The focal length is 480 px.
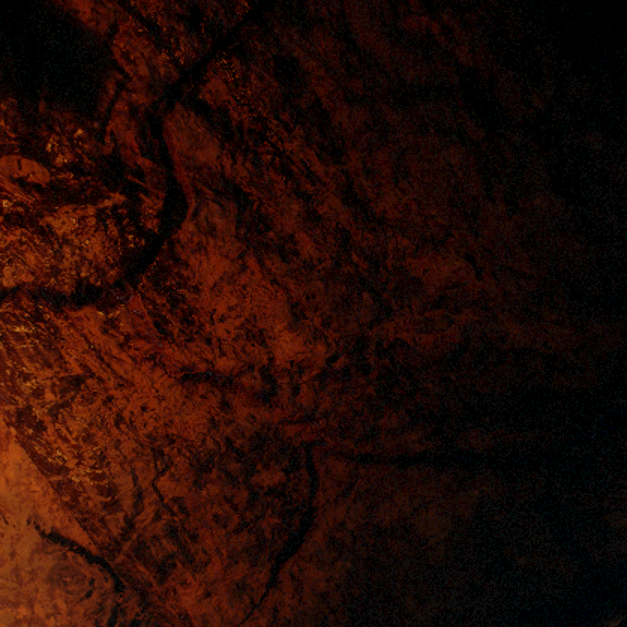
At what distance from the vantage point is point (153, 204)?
237 cm

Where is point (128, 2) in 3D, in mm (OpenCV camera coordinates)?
(-742, -1269, 2144)

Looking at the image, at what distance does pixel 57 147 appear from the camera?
2.28 m

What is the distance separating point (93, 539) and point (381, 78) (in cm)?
306

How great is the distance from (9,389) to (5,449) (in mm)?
452

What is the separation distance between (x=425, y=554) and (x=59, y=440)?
2.28 m

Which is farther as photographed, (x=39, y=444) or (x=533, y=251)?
(x=39, y=444)

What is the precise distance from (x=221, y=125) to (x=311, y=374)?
1.28 m

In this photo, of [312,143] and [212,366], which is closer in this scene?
[312,143]

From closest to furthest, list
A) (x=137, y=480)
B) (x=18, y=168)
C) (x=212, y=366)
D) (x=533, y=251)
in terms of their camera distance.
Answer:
(x=533, y=251) < (x=18, y=168) < (x=212, y=366) < (x=137, y=480)

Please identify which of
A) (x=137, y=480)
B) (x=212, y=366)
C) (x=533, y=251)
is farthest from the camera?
(x=137, y=480)

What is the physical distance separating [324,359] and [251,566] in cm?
143

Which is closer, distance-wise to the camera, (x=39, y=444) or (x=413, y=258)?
(x=413, y=258)

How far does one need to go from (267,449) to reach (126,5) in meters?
2.21

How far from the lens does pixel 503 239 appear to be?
7.05 ft

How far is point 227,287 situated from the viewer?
2.47 metres

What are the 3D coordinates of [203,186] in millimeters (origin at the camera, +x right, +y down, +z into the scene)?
(-497, -582, 2342)

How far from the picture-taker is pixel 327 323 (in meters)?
2.45

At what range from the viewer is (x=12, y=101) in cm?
216

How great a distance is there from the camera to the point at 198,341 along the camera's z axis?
2613mm

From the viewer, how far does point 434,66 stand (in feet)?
6.57

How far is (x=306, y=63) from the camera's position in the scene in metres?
2.14

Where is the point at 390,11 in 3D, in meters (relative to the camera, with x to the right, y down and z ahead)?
(0.32, -1.21, 1.97)
